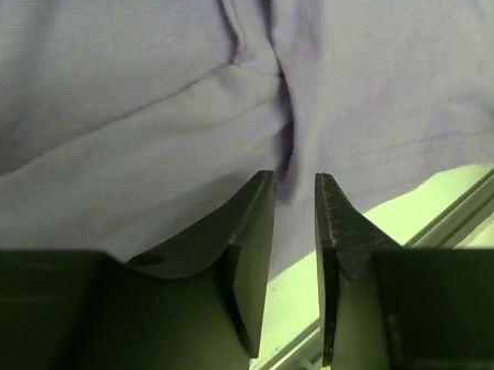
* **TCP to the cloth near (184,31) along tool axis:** 0.031 metres
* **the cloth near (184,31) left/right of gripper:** Left
